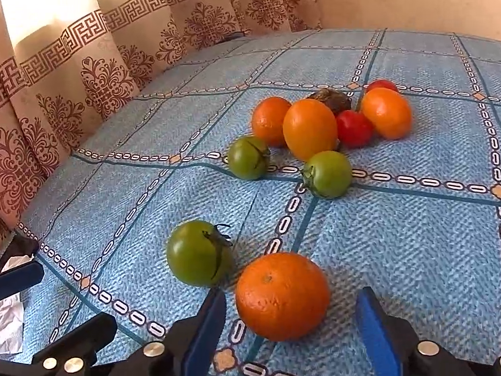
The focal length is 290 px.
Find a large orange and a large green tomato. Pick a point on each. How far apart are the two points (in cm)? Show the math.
Large orange: pixel (283, 296), depth ~ 10.5 cm
Large green tomato: pixel (197, 253), depth ~ 13.3 cm
Offset across the image ~ 4.3 cm
Depth offset = 13.3 - 10.5 = 2.8 cm
Distance = sqrt(offset across the image**2 + depth offset**2) = sqrt(4.3**2 + 2.8**2) = 5.1 cm
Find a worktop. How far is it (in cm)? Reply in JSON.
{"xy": [432, 242], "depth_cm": 13.4}
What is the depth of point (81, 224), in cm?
21.2
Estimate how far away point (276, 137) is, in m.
0.197
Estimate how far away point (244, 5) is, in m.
0.628
